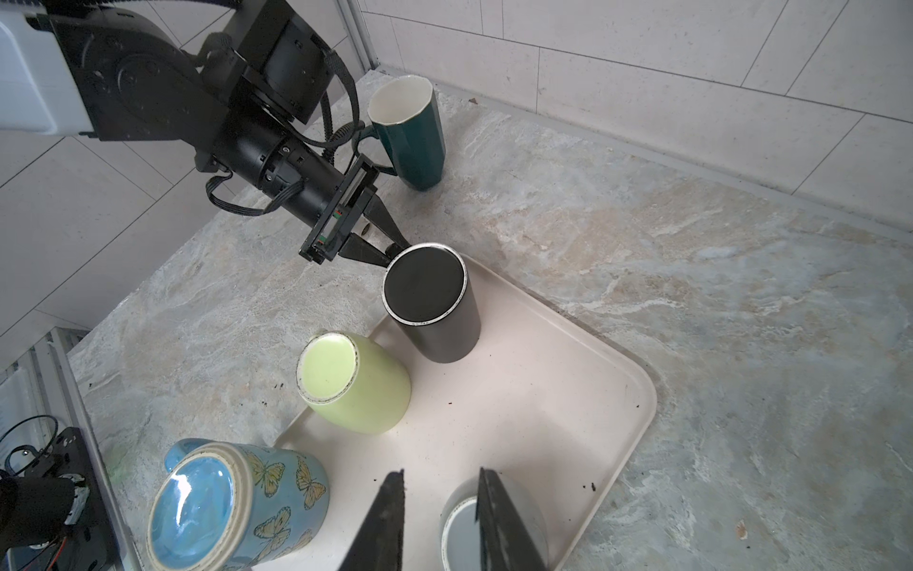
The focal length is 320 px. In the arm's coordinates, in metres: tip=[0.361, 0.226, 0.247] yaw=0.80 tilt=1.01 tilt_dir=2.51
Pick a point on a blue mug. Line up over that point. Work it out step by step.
Blue mug: pixel (242, 498)
Where the gripper would land: (494, 501)
Gap right in the picture ~ -0.168 m
Gap up in the picture ~ 0.003 m
Picture right, in the arm's axes = (cos(yaw), sin(yaw)) = (cos(0.80), sin(0.80)) = (0.697, 0.717)
Picture up, in the arm's axes = (-sin(yaw), cos(yaw)) = (-0.717, 0.697)
Move = gap right * picture right + gap up * picture up = -0.168 * (0.697, 0.717) + 0.003 * (-0.717, 0.697) = (-0.119, -0.118) m
New position = tip + move = (0.361, 0.226) + (-0.119, -0.118) = (0.242, 0.108) m
Length of the move = sqrt((-0.119)**2 + (-0.118)**2) = 0.168 m
Already lined up (within 0.02 m)? 0.168 >= 0.02, so no
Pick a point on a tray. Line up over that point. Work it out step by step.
Tray: pixel (540, 409)
Where the gripper would land: (494, 501)
Gap right in the picture ~ 0.051 m
Gap up in the picture ~ 0.071 m
Picture right, in the arm's axes = (cos(yaw), sin(yaw)) = (cos(0.80), sin(0.80)) = (0.697, 0.717)
Picture up, in the arm's axes = (-sin(yaw), cos(yaw)) = (-0.717, 0.697)
Move = gap right * picture right + gap up * picture up = 0.051 * (0.697, 0.717) + 0.071 * (-0.717, 0.697) = (-0.015, 0.086) m
New position = tip + move = (0.361, 0.226) + (-0.015, 0.086) = (0.346, 0.312) m
Length of the move = sqrt((-0.015)**2 + 0.086**2) = 0.087 m
Already lined up (within 0.02 m)? 0.087 >= 0.02, so no
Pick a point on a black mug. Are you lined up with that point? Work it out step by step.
Black mug: pixel (445, 319)
Where the gripper would land: (494, 501)
Gap right in the picture ~ -0.022 m
Gap up in the picture ~ 0.125 m
Picture right, in the arm's axes = (cos(yaw), sin(yaw)) = (cos(0.80), sin(0.80)) = (0.697, 0.717)
Picture up, in the arm's axes = (-sin(yaw), cos(yaw)) = (-0.717, 0.697)
Move = gap right * picture right + gap up * picture up = -0.022 * (0.697, 0.717) + 0.125 * (-0.717, 0.697) = (-0.105, 0.071) m
New position = tip + move = (0.361, 0.226) + (-0.105, 0.071) = (0.256, 0.297) m
Length of the move = sqrt((-0.105)**2 + 0.071**2) = 0.127 m
Lined up (within 0.02 m)? 0.127 >= 0.02, so no
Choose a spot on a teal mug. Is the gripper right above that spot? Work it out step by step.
Teal mug: pixel (407, 139)
Where the gripper would land: (494, 501)
Gap right in the picture ~ -0.062 m
Gap up in the picture ~ 0.354 m
Picture right, in the arm's axes = (cos(yaw), sin(yaw)) = (cos(0.80), sin(0.80)) = (0.697, 0.717)
Picture up, in the arm's axes = (-sin(yaw), cos(yaw)) = (-0.717, 0.697)
Move = gap right * picture right + gap up * picture up = -0.062 * (0.697, 0.717) + 0.354 * (-0.717, 0.697) = (-0.297, 0.202) m
New position = tip + move = (0.361, 0.226) + (-0.297, 0.202) = (0.064, 0.428) m
Length of the move = sqrt((-0.297)**2 + 0.202**2) = 0.359 m
Lined up (within 0.02 m)? 0.359 >= 0.02, so no
